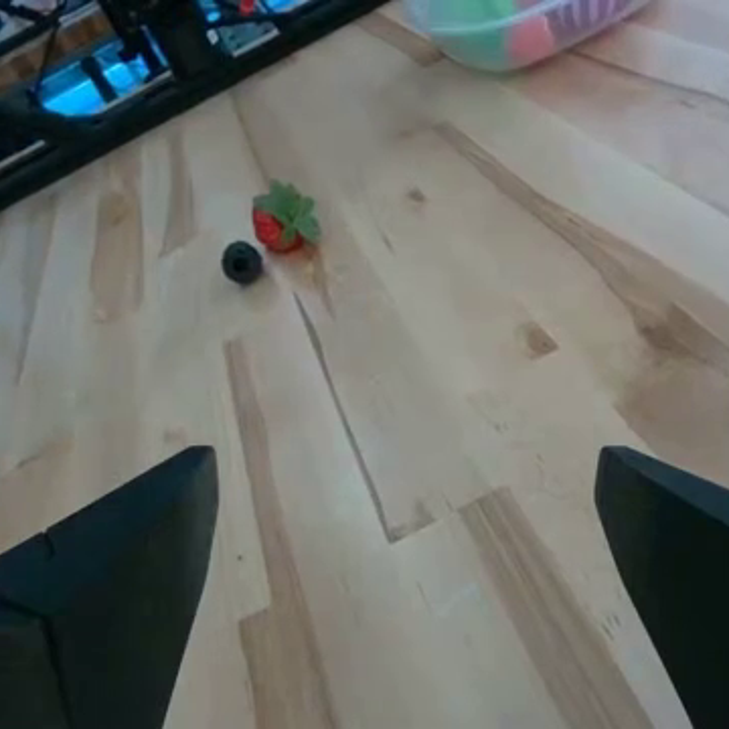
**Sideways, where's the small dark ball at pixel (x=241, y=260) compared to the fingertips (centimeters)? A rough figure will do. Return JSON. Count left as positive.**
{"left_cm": 8}

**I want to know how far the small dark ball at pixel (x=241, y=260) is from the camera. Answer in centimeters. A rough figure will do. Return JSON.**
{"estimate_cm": 37}

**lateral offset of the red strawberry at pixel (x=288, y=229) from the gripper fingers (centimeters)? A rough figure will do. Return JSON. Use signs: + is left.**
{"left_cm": 5}

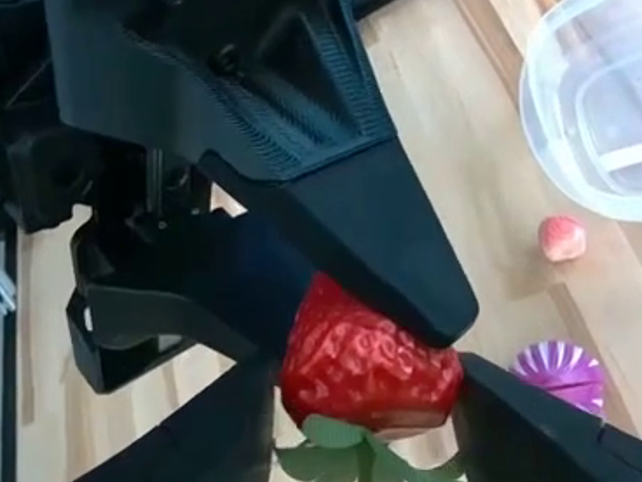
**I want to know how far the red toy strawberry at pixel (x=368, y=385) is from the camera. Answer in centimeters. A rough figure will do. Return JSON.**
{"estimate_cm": 9}

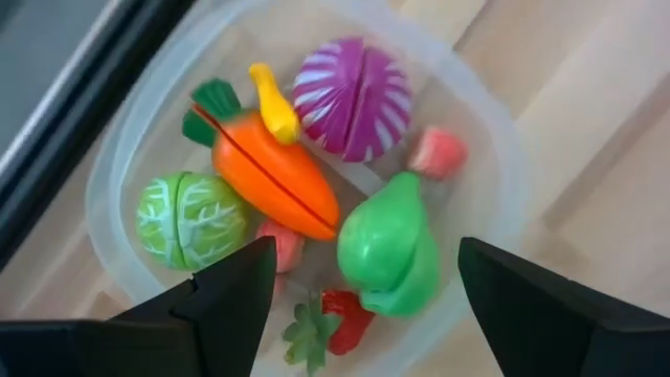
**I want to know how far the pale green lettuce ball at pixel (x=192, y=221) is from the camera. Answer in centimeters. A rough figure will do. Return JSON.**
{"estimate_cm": 15}

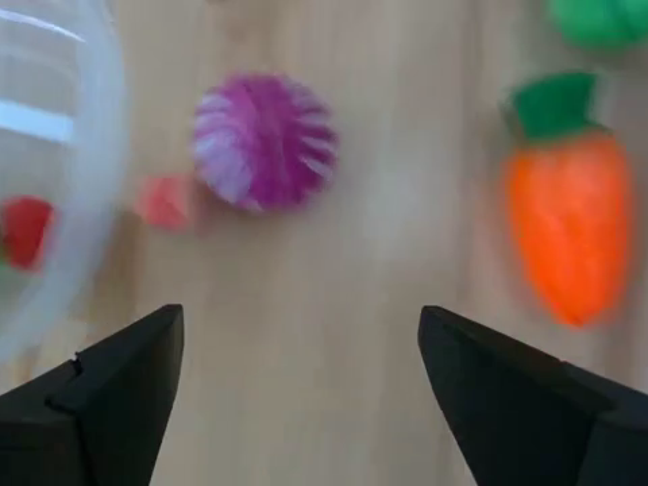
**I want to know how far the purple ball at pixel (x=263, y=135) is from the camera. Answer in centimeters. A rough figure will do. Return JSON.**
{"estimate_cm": 15}

